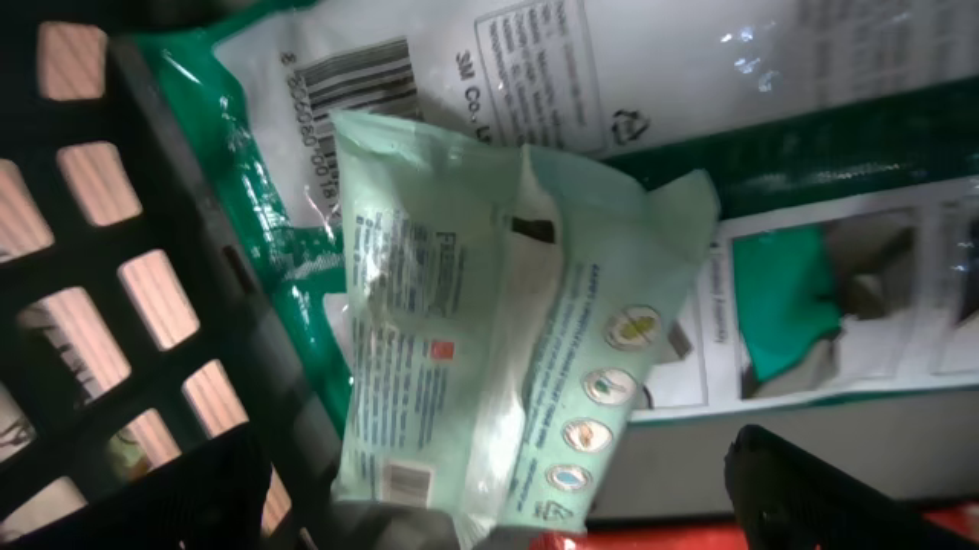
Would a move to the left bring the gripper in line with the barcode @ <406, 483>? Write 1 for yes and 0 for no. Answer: 1
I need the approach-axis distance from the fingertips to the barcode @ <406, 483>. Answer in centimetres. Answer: The approach-axis offset between the TCP and the barcode @ <406, 483> is 3.6 centimetres.
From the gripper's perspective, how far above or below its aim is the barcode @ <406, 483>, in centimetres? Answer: In the gripper frame, the vertical correction needed to align with the barcode @ <406, 483> is 5.1 centimetres down.
